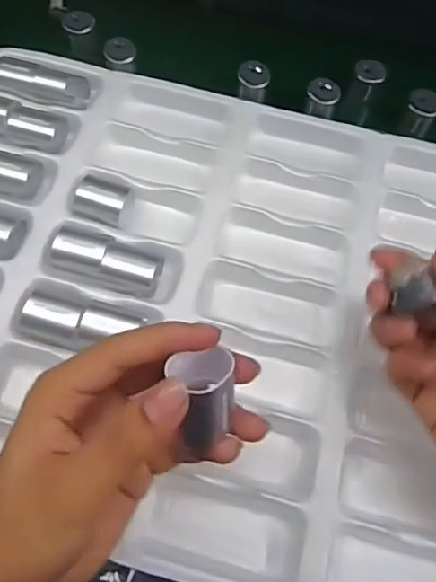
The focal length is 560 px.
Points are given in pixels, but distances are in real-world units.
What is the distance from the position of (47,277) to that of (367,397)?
0.730ft

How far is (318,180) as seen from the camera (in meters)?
0.416

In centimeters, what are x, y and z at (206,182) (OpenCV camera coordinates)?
(-0.8, -8.4, 41.1)

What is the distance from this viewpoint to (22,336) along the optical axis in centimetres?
36.4

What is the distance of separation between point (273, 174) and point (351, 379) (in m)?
0.158

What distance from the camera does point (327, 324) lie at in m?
0.389

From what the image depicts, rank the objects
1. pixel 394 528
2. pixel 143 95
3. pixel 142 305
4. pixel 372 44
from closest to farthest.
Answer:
1. pixel 394 528
2. pixel 142 305
3. pixel 143 95
4. pixel 372 44

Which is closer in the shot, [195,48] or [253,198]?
[253,198]

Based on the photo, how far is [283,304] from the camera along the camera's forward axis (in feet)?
1.315

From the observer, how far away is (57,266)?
376mm

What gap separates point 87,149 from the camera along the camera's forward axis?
0.415 meters

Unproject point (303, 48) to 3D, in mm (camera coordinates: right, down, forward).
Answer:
(110, -313, 670)

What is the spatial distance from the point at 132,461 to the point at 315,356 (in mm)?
163

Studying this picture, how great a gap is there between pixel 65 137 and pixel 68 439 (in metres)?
0.243

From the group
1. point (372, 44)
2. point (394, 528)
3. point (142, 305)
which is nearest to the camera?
point (394, 528)

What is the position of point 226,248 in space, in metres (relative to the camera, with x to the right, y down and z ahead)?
(0.007, -0.035, 0.409)

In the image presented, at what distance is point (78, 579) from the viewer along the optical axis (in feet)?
0.946

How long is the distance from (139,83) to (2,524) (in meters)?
0.320

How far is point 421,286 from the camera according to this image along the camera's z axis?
284 mm

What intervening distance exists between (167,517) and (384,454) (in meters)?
0.137

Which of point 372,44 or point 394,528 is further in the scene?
point 372,44

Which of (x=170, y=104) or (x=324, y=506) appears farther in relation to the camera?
(x=170, y=104)

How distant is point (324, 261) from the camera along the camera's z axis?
40.6 cm
